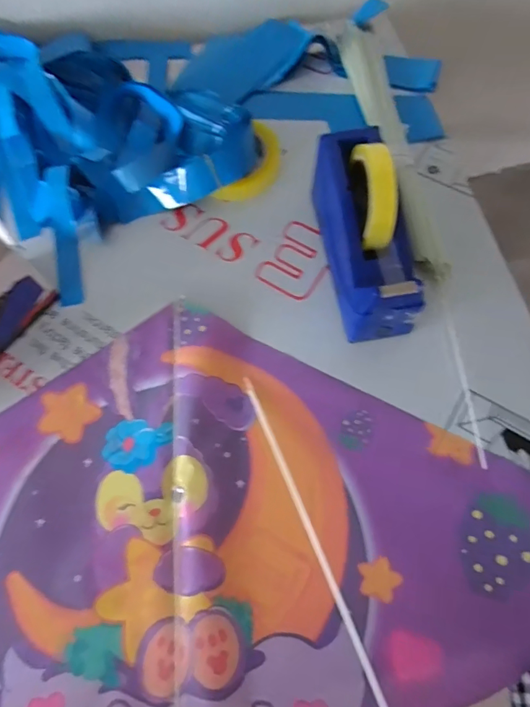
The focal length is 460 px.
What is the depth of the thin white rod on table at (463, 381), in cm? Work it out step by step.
Endpoints: (442, 293), (484, 468)
True size ≈ 18.5 cm
Size in the image = sqrt((484 - 442)^2 + (468 - 293)^2) = 180 px
Depth = focal length * true size / size in the image = 460 * 18.5 / 180 = 47.3 cm
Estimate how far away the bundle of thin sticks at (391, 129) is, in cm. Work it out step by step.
Endpoints: (349, 21), (437, 281)
True size ≈ 34.2 cm
Size in the image = sqrt((437 - 349)^2 + (281 - 21)^2) = 274 px
Depth = focal length * true size / size in the image = 460 * 34.2 / 274 = 57.4 cm
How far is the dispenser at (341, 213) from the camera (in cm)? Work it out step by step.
Endpoints: (340, 132), (390, 337)
True size ≈ 21.5 cm
Size in the image = sqrt((390 - 340)^2 + (337 - 132)^2) = 211 px
Depth = focal length * true size / size in the image = 460 * 21.5 / 211 = 46.9 cm
